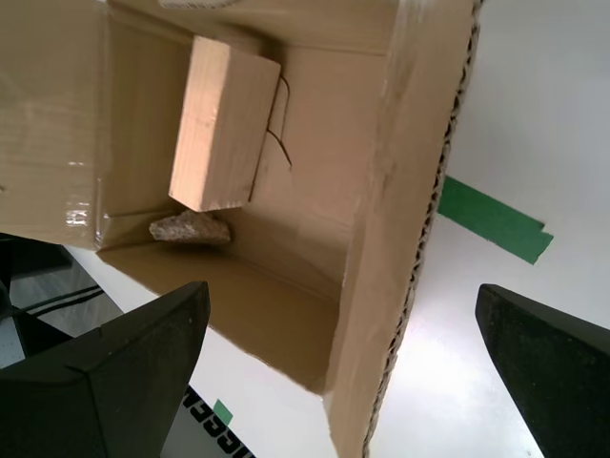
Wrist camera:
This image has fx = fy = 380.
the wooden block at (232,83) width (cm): 6.6
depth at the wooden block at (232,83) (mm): 262
